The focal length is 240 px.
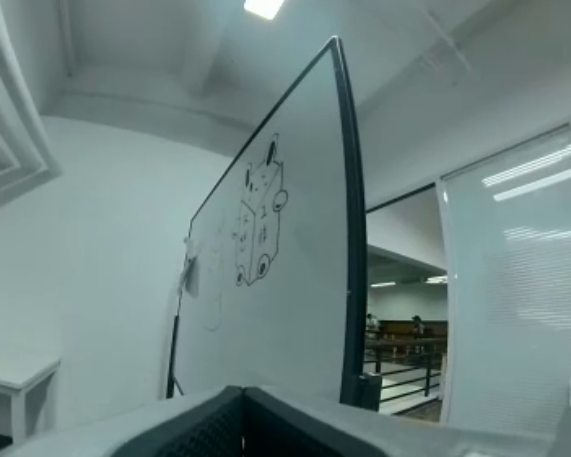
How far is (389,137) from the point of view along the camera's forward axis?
2.68 meters

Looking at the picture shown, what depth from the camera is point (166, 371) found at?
4.557ft

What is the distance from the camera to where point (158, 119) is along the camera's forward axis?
203.2 centimetres

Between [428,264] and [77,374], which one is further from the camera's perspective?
[428,264]

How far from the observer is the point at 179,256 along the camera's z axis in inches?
66.53

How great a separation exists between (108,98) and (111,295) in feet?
5.98

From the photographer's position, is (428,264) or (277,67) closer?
(277,67)

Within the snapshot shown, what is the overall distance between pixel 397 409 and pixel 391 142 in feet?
11.56

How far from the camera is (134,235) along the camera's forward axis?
5.133 feet

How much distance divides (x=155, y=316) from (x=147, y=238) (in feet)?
1.89

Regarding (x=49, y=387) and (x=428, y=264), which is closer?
(x=49, y=387)

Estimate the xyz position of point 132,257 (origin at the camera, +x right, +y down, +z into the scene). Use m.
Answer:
(-1.072, 0.182, 1.513)

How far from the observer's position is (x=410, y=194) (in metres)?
2.37

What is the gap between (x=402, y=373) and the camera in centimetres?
336.5

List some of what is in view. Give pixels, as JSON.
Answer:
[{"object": "whiteboard", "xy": [274, 264]}]

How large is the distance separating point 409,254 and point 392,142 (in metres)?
1.64

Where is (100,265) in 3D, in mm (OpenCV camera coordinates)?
(-1265, 222, 1378)

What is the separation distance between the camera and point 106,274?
1386mm
